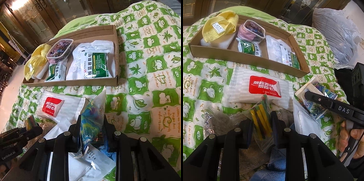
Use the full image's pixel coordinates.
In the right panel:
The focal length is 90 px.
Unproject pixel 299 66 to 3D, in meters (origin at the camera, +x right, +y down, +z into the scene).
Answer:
(0.087, -0.079, 0.266)

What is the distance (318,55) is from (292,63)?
0.18 meters

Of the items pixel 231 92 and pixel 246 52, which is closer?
pixel 231 92

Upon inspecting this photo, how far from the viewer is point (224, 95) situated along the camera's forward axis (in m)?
0.13

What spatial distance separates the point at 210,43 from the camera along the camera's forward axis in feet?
0.40

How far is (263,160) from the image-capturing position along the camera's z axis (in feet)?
0.33

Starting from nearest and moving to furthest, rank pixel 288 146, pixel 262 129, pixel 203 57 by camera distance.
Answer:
1. pixel 288 146
2. pixel 262 129
3. pixel 203 57

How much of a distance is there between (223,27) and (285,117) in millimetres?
232

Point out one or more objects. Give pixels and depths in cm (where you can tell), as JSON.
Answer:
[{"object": "full grey plastic bag", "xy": [336, 34]}, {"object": "pink pouch", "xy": [251, 30], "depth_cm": 17.4}, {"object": "cardboard tray", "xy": [241, 59], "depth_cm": 15.5}, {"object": "blue cloth", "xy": [277, 165]}, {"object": "crinkled clear wrapper", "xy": [216, 118]}, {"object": "wet wipes pack", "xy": [260, 87], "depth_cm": 15.0}]

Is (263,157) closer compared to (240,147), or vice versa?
(240,147)

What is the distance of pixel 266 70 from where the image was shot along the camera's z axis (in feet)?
0.64

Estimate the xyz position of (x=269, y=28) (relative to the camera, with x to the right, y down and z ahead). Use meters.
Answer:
(-0.009, -0.241, 0.270)

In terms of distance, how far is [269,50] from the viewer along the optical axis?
0.22 metres

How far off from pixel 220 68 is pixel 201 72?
38 millimetres

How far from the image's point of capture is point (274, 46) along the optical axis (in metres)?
0.23

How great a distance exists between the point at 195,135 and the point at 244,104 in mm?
99

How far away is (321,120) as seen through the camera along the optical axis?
0.19 metres

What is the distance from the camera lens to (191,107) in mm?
80
